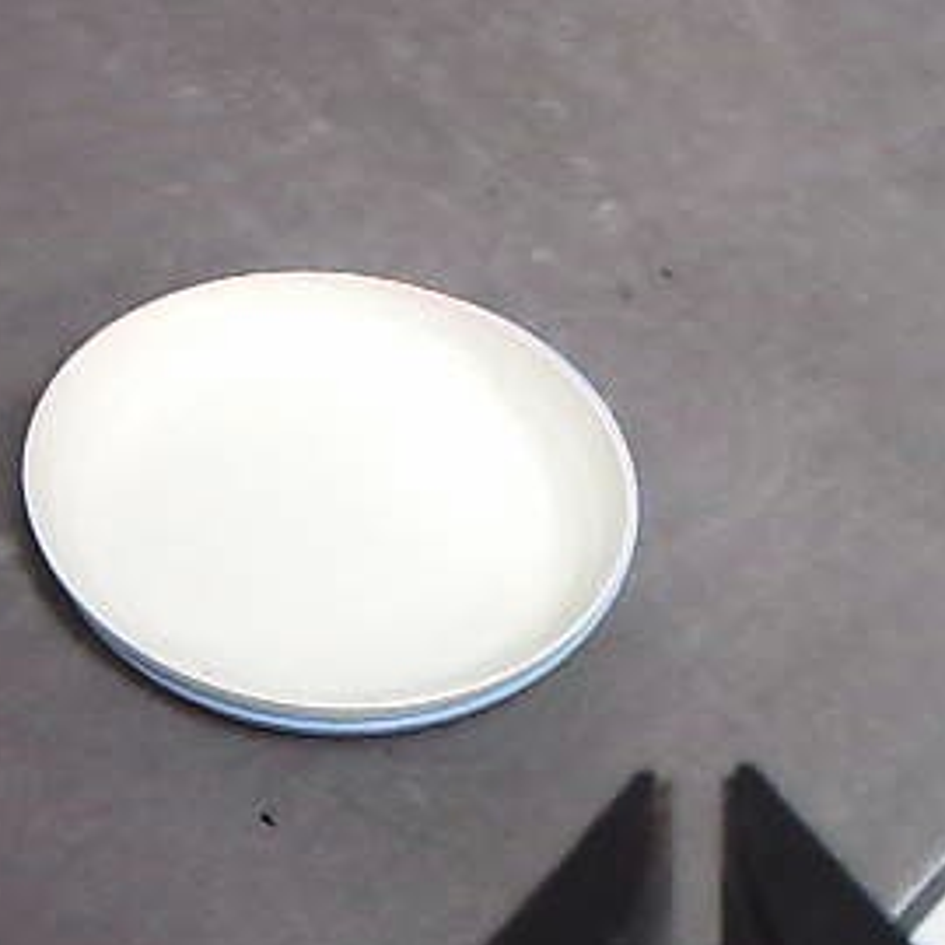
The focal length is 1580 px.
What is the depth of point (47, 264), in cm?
62.5
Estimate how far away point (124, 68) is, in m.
0.710
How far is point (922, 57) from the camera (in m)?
0.846
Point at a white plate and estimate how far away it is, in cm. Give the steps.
Position in the image: (327, 495)
Opposite edges: (26, 502), (635, 502)
Size in pixels = 635 − 26 = 609 px
True size ≈ 20.6 cm
Depth = focal length × true size ÷ size in pixels = 1580 × 20.6 ÷ 609 = 53.4 cm
